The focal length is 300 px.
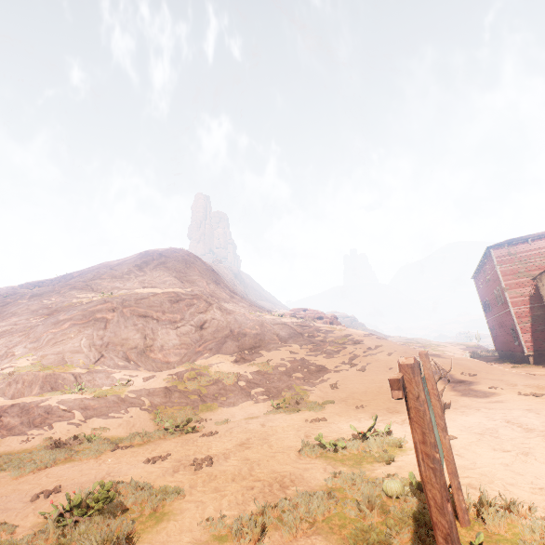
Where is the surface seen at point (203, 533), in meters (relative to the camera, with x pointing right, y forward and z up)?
(-1.05, 4.47, -3.95)

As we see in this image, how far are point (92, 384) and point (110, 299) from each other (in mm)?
10827

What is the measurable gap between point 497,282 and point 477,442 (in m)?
28.9

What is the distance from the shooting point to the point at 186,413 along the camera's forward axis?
1454cm

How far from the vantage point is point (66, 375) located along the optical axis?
17.1 metres

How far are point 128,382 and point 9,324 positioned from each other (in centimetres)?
1627

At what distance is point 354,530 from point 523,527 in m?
2.09

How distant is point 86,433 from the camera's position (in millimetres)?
12318

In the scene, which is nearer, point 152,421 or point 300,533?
point 300,533

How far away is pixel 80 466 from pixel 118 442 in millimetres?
2542

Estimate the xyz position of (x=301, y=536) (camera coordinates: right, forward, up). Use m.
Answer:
(0.40, 4.19, -3.71)

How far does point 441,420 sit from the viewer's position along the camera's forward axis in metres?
4.45

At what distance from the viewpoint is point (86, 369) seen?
18.3m

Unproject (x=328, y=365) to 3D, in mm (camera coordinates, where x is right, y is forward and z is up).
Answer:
(3891, 20876, -6522)

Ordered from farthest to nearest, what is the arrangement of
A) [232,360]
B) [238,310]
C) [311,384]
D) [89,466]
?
[238,310] → [232,360] → [311,384] → [89,466]

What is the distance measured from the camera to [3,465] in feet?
29.3

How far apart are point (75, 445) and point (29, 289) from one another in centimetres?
3748

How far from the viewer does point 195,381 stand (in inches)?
693

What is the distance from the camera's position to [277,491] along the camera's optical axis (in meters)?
5.70

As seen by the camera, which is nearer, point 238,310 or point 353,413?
point 353,413

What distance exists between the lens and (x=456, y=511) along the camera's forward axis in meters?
4.38

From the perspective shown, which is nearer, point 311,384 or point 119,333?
point 311,384

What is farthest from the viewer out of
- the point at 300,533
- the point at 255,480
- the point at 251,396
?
the point at 251,396
